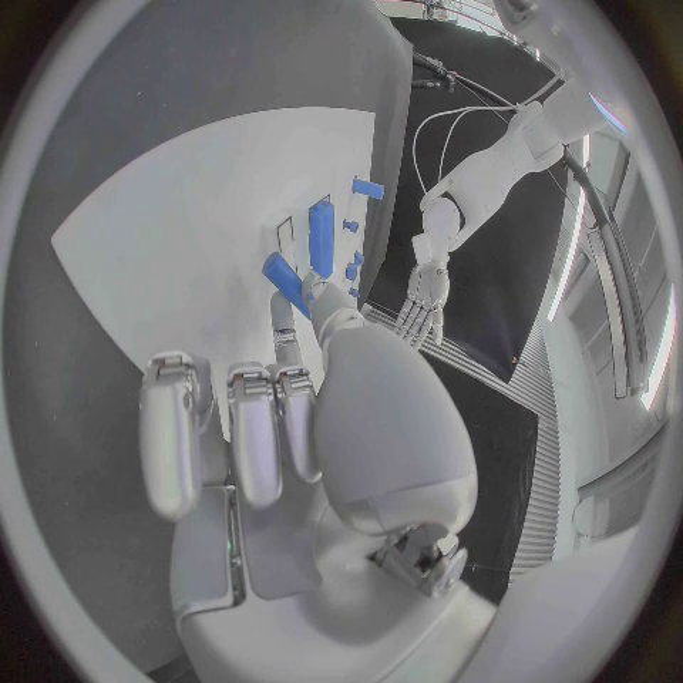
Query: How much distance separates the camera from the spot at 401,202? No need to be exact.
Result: Somewhere near 72 centimetres.
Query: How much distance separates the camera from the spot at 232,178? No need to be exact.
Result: Somewhere near 9 centimetres.
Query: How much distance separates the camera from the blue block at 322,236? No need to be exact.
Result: Somewhere near 17 centimetres.
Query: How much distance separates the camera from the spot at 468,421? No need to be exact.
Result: Somewhere near 83 centimetres.
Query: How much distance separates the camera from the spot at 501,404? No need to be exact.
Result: Somewhere near 85 centimetres.
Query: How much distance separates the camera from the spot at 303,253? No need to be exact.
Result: Somewhere near 19 centimetres.
